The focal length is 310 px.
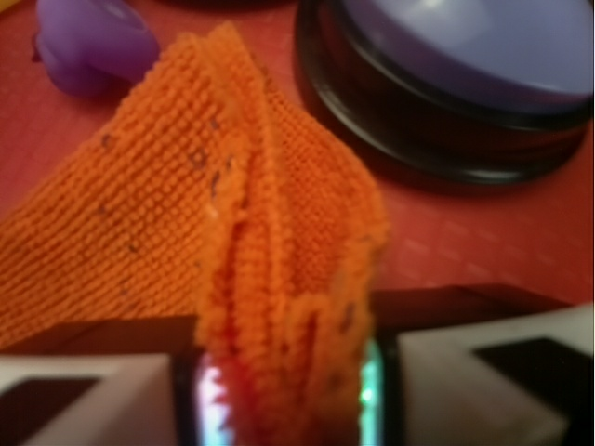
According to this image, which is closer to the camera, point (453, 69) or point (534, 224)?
point (453, 69)

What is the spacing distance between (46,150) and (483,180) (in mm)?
127

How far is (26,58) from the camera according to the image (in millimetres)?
100

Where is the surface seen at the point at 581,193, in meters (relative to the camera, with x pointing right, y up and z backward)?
(0.090, 0.010, -0.083)

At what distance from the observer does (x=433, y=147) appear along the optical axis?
0.074 metres

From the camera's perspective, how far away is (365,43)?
0.216ft

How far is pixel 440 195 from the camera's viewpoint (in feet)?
0.273

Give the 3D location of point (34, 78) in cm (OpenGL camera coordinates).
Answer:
(-8.6, 5.2, -9.8)

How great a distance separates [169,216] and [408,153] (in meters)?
0.060

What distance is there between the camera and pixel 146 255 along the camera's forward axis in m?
0.074

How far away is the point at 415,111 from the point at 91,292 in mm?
88

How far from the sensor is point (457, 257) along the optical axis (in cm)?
8.0

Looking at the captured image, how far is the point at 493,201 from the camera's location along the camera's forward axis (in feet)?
0.272

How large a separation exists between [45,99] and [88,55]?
0.036m

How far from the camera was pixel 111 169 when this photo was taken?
0.230 ft

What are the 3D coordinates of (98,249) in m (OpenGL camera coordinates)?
(-0.045, -0.005, -0.073)

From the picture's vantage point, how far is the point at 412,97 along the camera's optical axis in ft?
0.214

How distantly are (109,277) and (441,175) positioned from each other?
0.086 metres

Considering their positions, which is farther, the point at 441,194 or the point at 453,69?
the point at 441,194

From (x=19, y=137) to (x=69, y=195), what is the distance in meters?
0.047
